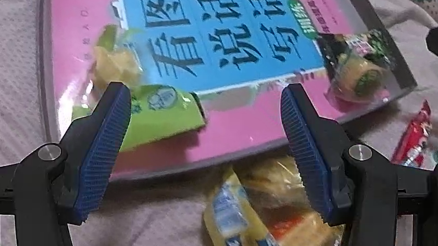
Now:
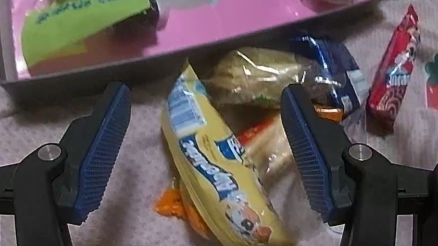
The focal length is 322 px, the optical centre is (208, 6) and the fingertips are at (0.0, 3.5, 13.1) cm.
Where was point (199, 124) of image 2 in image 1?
[243, 226]
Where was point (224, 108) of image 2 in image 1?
[263, 211]
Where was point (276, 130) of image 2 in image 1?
[304, 227]
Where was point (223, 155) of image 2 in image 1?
out of view
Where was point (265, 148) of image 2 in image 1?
[295, 242]
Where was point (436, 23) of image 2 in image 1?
out of view
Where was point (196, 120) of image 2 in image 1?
[240, 222]
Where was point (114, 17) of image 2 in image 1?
[168, 130]
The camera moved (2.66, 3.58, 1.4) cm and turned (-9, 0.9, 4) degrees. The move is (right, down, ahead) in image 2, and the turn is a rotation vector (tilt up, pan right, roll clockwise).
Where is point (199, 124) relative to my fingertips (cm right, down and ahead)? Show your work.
In image 1: (243, 226)
Lens distortion: too large to triangulate
Depth by eye: about 13.9 cm
Right of the camera: about -0.4 cm
Down from the camera: about 5.3 cm
From the fingertips = (right, down, depth) - fingertips = (-0.4, 5.3, 13.9) - (0.0, 3.5, 13.1) = (-0.4, 1.8, 0.8) cm
Is that point where the fingertips would close? no
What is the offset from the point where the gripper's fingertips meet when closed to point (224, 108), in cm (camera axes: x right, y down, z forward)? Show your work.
In image 1: (263, 211)
Lens distortion: too large to triangulate
Depth by eye: about 15.8 cm
Right of the camera: about 0.8 cm
Down from the camera: about 5.2 cm
From the fingertips = (right, down, depth) - fingertips = (0.8, 5.2, 15.8) - (0.0, 3.5, 13.1) = (0.8, 1.7, 2.7) cm
Is that point where the fingertips would close? no
